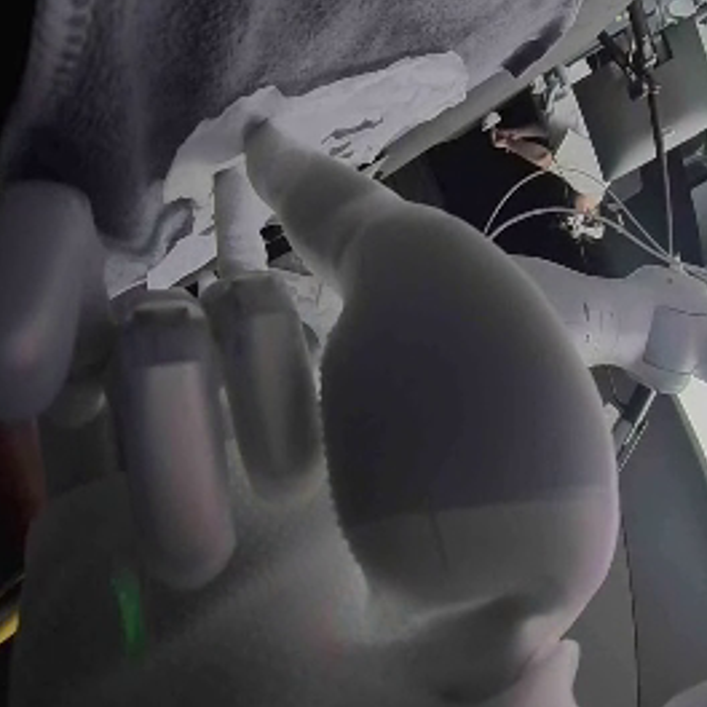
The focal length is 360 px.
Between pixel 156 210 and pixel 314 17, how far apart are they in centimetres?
8.6

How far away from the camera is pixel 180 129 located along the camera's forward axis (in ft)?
0.272

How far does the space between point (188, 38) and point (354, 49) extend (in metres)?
0.066

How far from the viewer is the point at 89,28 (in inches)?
1.15

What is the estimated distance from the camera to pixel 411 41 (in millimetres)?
115

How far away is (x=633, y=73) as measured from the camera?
1.806 feet

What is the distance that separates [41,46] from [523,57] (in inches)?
12.03

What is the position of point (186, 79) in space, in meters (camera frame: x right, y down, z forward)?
(-0.037, -0.047, 0.063)

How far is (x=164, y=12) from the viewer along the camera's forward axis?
0.043 meters

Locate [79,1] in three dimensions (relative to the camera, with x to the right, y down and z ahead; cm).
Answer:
(-3.2, -3.1, 2.5)

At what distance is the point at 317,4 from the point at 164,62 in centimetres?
3.8

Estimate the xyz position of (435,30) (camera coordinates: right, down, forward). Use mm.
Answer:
(35, -101, 118)

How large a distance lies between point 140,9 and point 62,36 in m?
0.017

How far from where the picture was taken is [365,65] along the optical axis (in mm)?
116

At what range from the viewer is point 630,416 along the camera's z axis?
70.1 centimetres

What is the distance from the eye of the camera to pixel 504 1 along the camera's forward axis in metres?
0.119

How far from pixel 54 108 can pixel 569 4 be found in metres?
0.256

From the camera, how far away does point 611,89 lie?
93.6cm
